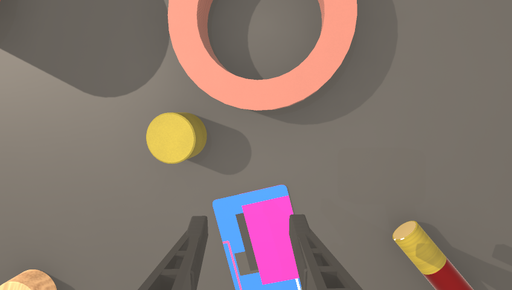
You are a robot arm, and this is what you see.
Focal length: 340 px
From the fingertips, the distance to the battery comes to 13.9 centimetres.
From the fingertips, the distance to the roll of tape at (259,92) comes to 9.8 centimetres.
From the fingertips, the distance to the card comes to 11.4 centimetres.
From the fingertips, the distance to pixel (258,77) comes to 12.4 centimetres.
From the fingertips, the distance to the cylinder at (176,136) comes to 10.0 centimetres.
From the fingertips, the distance to pixel (296,157) comes to 10.7 centimetres.
To center pixel (236,100) on the tool axis, the gripper moves 0.7 centimetres to the left and 3.6 centimetres up.
